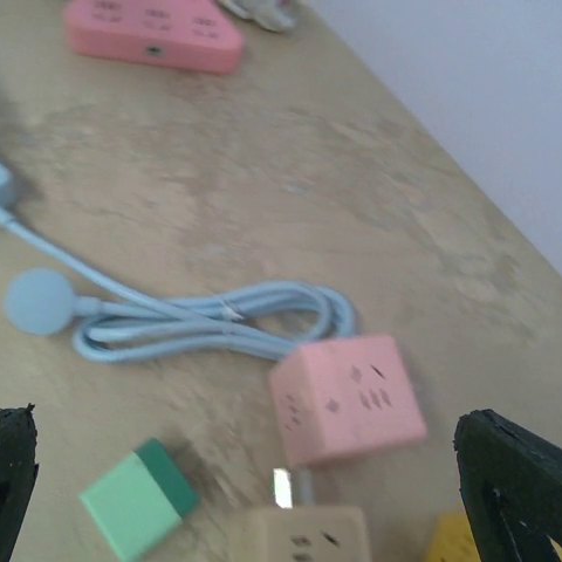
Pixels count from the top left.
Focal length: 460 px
For the green charger to come early in a sideways sweep across the picture, which side should the sweep start on, left or right?
Answer:
Left
Suppose the picture is reflected across a vertical line. Would the green charger then sit to the right or left of the grey-white plug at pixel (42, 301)?
Answer:
Left
To push the beige cube socket closer to the grey-white plug, which way in the camera image should the gripper shove it, left or right?
Answer:
Left
Starting a slow upward pan at the bottom of the picture, which would a viewer see before the other: the grey-white plug or the green charger?
Answer:
The green charger
If the photo is trimmed a little at a time from the bottom, which of the beige cube socket or the grey-white plug gets cut off first?
Answer:
The beige cube socket
